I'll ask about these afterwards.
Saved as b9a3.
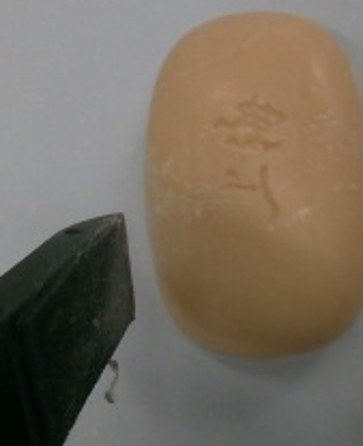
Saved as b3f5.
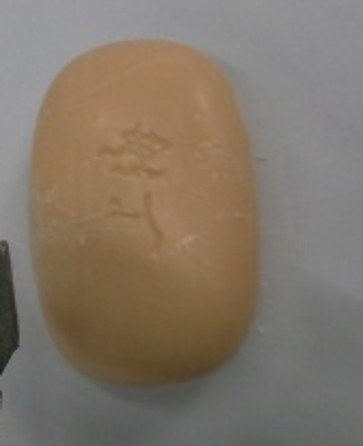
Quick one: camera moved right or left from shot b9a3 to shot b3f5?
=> right
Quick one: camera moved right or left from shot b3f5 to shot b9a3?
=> left
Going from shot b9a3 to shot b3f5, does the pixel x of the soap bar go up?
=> no
